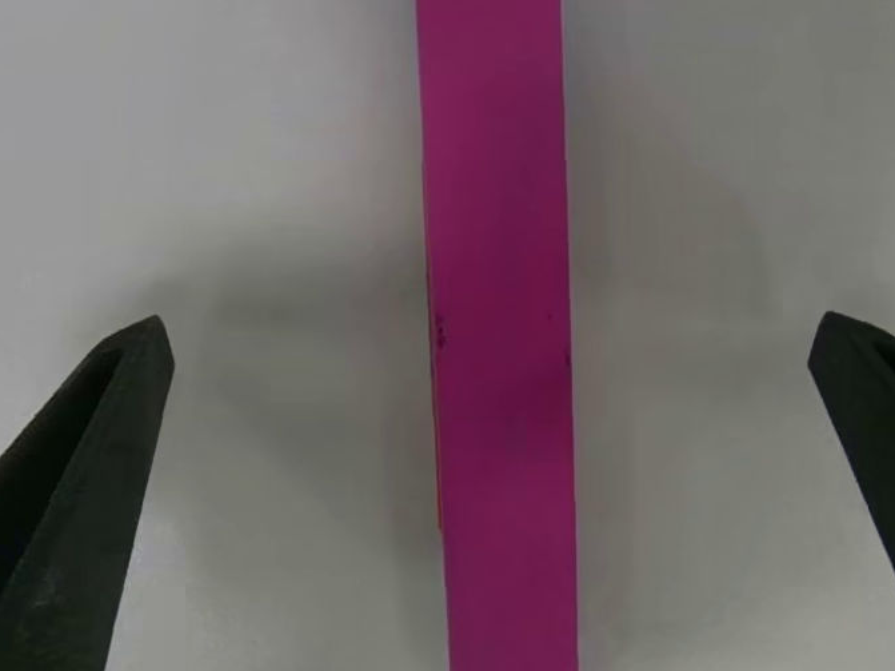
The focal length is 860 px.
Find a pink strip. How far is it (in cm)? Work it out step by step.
Pixel: (502, 344)
Edges: (431, 337), (570, 332)
Size in the image = sqrt((570 - 431)^2 + (337 - 332)^2) = 139 px
Real size ≈ 1.8 cm
Distance = focal length * real size / size in the image = 860 * 1.8 / 139 = 11.1 cm
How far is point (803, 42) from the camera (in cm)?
13.1
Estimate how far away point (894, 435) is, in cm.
10.1
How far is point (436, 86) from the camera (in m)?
0.107
